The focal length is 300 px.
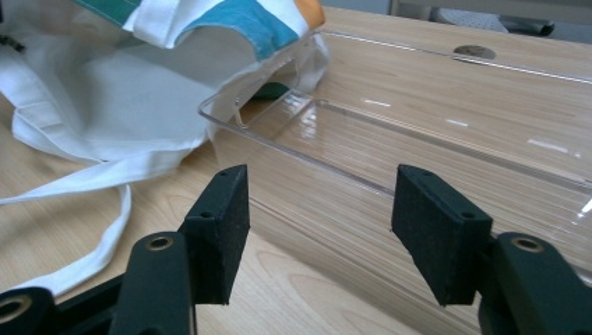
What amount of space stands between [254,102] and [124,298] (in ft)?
0.966

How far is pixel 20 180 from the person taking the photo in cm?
28.6

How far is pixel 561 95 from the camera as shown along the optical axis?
316 mm

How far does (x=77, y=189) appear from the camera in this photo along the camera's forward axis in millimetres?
242

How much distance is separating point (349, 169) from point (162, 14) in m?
0.194

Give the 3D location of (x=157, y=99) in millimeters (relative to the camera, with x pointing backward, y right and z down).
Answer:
(-319, -146, -71)

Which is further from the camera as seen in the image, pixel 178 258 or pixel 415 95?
pixel 415 95

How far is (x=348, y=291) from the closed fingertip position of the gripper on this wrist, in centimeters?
10.6

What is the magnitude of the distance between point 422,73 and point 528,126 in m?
0.131

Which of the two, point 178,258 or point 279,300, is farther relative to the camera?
point 279,300

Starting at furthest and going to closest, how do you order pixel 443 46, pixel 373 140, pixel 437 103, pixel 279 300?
1. pixel 443 46
2. pixel 437 103
3. pixel 373 140
4. pixel 279 300

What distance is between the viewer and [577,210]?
0.713 ft

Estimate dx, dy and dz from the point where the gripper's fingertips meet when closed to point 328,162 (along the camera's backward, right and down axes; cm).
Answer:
(-16.1, 2.1, -1.1)

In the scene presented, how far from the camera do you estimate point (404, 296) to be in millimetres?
183

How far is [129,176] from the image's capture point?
250 millimetres

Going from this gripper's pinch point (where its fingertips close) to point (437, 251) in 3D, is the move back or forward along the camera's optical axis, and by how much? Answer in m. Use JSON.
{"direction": "back", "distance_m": 0.034}

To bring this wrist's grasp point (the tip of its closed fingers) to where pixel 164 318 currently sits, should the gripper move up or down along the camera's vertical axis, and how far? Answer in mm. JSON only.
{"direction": "down", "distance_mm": 18}

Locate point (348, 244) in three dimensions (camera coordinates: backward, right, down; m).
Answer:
(-0.211, 0.037, 0.054)

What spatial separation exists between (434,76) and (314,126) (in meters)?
0.171

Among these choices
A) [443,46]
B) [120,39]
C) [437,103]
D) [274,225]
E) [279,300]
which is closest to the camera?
[279,300]

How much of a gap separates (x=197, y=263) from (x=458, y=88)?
1.168 ft

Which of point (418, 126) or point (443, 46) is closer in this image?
point (418, 126)

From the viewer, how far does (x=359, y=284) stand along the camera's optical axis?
0.191 m

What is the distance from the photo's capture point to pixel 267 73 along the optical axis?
0.251m

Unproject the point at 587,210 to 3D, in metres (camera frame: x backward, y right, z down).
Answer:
(-0.217, 0.210, 0.031)

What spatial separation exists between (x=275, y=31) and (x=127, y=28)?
4.57 inches

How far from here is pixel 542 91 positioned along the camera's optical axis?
0.324 metres
